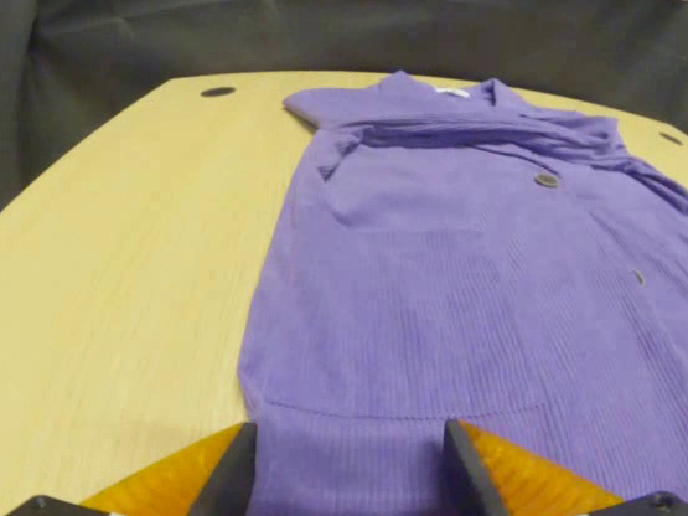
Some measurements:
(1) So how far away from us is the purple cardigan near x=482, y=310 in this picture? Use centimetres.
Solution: roughly 22.3 cm
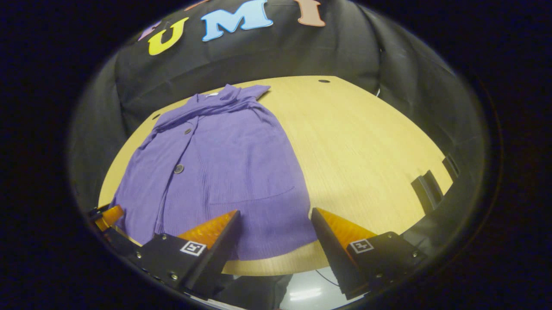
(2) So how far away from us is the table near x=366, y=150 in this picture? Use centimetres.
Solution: roughly 20.8 cm
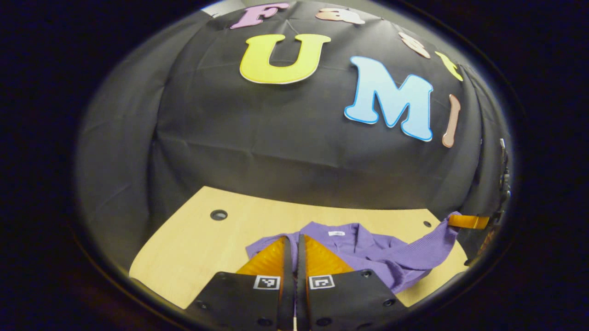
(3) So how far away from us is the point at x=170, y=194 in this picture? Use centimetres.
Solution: roughly 67.8 cm
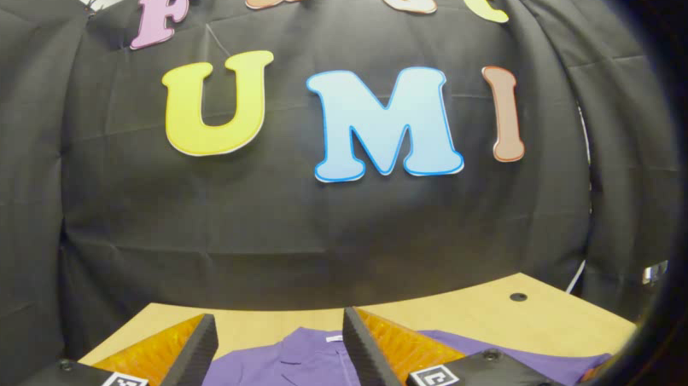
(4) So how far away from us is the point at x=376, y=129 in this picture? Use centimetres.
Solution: roughly 65.3 cm
